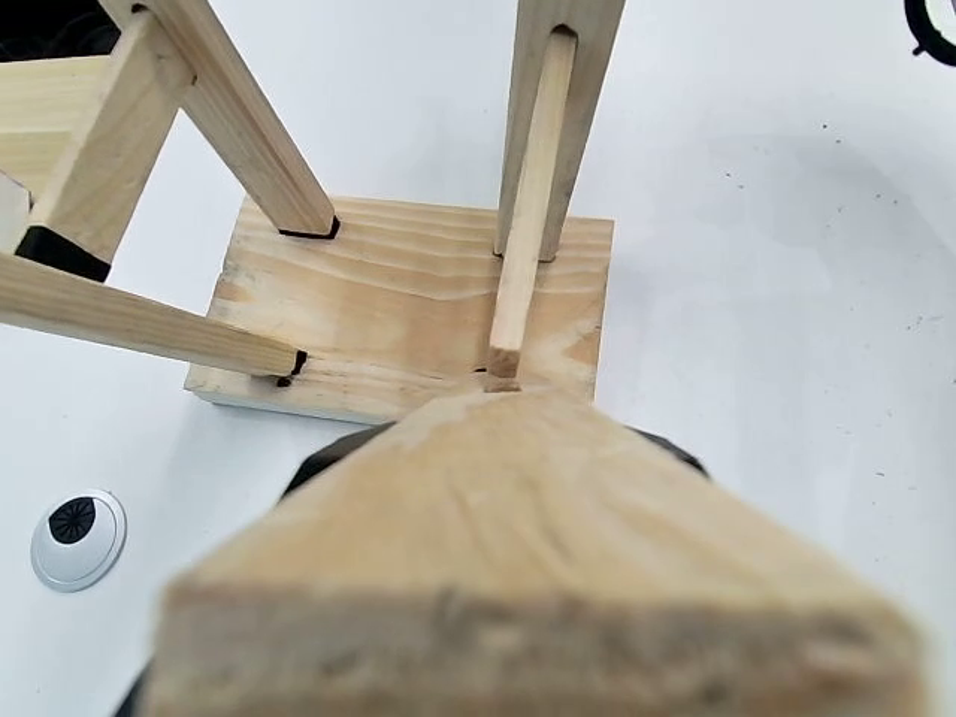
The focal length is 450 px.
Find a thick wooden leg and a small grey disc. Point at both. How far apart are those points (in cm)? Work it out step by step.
Thick wooden leg: pixel (227, 105), depth ≈ 17.4 cm
Small grey disc: pixel (81, 534), depth ≈ 26.0 cm
Difference in the image plane ≈ 23.5 cm
Depth difference = 26.0 - 17.4 = 8.6 cm
Total distance = sqrt(difference in the image plane^2 + depth difference^2) = sqrt(23.5^2 + 8.6^2) = 25.0 cm
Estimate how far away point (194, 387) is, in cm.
26.2
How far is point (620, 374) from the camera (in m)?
0.27
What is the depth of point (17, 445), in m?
0.28
